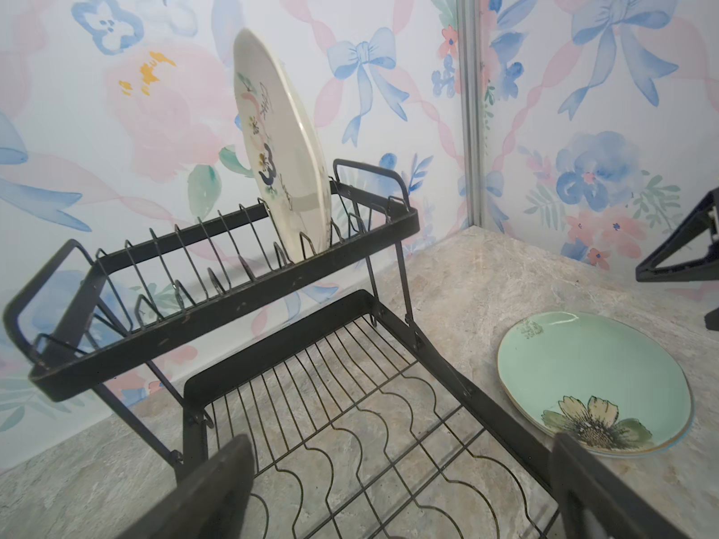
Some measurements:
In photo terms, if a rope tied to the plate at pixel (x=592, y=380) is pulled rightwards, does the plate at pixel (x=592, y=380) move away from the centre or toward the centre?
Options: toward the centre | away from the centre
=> away from the centre
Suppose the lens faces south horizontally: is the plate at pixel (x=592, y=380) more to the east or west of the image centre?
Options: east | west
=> west
